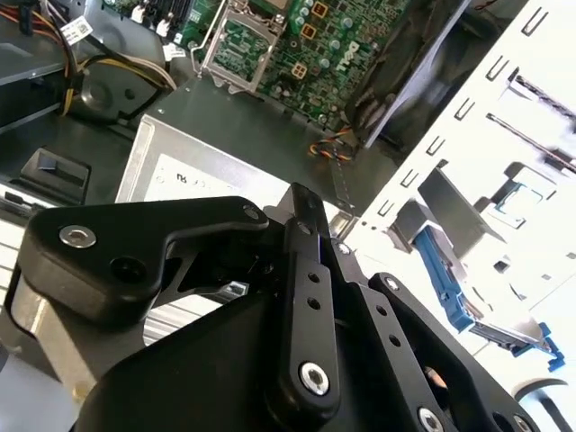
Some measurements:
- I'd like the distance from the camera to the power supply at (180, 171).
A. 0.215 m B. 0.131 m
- A.
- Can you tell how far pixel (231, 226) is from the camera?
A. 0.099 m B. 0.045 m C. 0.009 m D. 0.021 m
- A.
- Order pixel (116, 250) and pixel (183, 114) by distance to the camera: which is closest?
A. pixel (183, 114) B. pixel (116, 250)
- B.
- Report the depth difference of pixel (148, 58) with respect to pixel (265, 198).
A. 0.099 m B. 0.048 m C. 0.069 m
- A.
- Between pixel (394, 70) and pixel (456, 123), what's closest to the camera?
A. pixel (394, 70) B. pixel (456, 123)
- B.
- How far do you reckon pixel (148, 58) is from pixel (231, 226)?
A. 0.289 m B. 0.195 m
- A.
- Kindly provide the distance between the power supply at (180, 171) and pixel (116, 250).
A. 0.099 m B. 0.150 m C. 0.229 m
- B.
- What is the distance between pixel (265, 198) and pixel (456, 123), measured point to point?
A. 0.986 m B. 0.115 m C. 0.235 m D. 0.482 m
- B.
